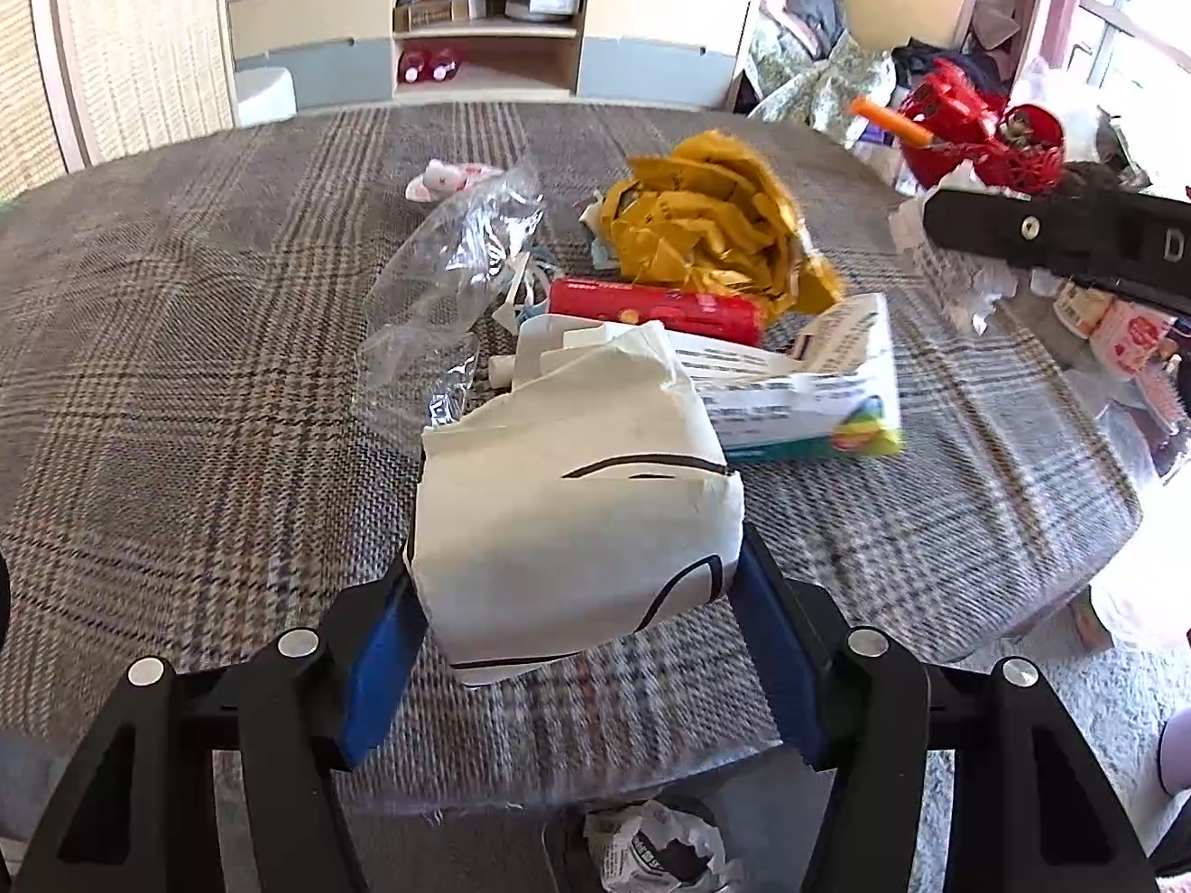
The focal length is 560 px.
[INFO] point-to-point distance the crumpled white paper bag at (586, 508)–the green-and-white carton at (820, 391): 0.130 m
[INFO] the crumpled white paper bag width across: 0.058 m
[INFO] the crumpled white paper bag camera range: 0.090 m
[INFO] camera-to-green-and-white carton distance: 0.187 m
